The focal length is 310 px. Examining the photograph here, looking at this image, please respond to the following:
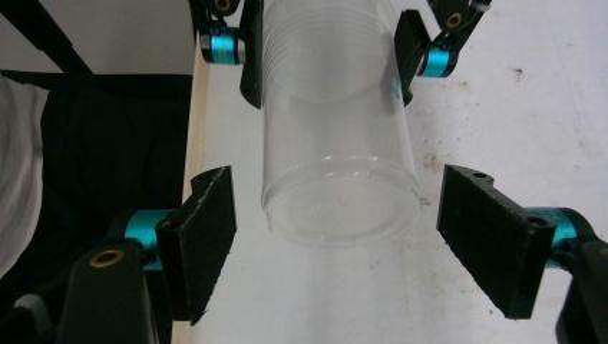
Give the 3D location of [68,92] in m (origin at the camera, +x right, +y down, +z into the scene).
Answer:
(-0.305, -0.102, 0.400)

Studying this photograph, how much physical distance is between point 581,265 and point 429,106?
207 mm

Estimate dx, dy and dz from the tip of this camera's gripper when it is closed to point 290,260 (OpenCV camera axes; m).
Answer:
(-0.018, 0.054, 0.101)

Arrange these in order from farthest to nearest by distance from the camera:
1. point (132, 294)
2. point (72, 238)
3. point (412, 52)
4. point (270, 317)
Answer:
point (72, 238) > point (270, 317) > point (412, 52) > point (132, 294)

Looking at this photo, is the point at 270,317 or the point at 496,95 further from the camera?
the point at 496,95

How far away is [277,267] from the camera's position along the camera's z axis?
212 millimetres

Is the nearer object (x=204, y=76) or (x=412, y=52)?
(x=412, y=52)

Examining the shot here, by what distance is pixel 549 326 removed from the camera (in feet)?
0.669

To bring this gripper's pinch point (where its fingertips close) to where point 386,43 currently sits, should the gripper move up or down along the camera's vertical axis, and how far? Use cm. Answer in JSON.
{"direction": "up", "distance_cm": 6.3}

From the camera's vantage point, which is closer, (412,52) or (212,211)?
(212,211)

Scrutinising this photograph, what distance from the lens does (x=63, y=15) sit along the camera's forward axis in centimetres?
101.6

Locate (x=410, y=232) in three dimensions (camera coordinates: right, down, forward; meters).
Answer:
(0.076, 0.043, 0.220)

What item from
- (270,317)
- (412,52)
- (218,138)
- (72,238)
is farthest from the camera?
(72,238)

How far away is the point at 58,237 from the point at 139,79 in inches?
9.79

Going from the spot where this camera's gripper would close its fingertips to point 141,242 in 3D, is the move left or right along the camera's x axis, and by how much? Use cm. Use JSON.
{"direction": "left", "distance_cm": 4.6}

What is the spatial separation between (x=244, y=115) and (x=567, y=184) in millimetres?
251

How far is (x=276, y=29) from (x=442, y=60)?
7.8 cm

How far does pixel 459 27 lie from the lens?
12.8 cm

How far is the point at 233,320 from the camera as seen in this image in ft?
0.662

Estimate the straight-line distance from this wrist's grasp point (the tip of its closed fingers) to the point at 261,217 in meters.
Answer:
0.118

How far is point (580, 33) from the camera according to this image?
273 millimetres

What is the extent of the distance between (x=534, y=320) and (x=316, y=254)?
0.150 metres

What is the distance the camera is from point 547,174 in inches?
9.24

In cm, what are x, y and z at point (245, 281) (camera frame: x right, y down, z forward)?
(-3.9, 7.4, 20.9)

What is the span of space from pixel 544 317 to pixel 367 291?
0.118 m

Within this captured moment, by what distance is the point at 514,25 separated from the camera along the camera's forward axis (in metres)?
0.275

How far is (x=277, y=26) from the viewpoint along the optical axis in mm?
143
